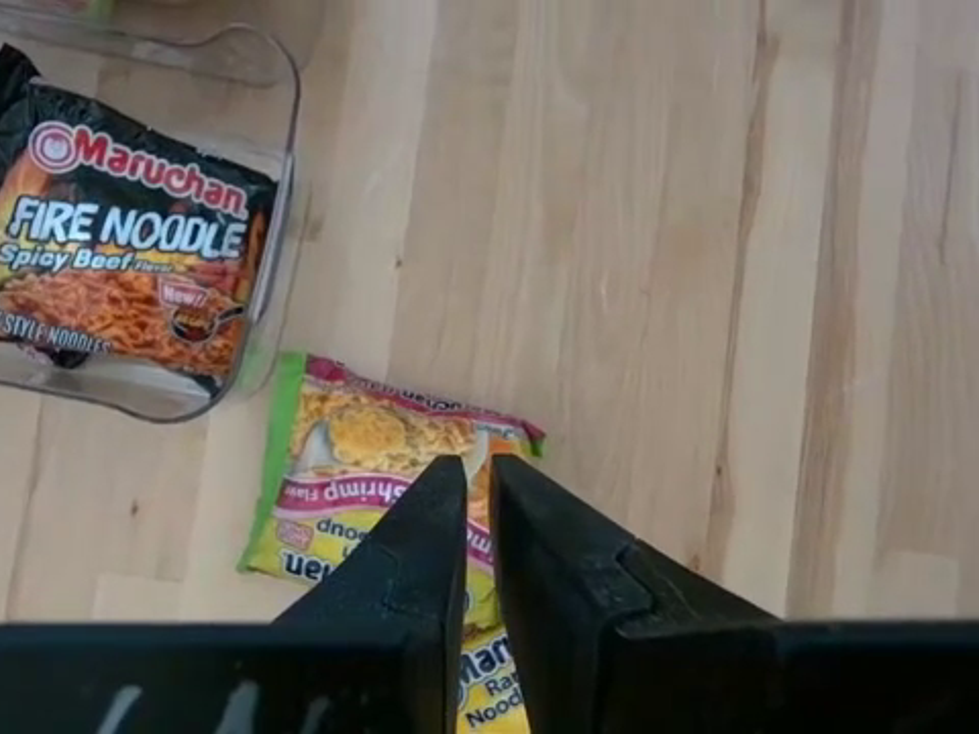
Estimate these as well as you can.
Depth-wise, along the approach, the green-edged packet at [374, 467] lies in front of the fingers by 0.198 metres.
The side-to-side move that centers the gripper on the green-edged packet at [374, 467] is 0.032 metres to the left.
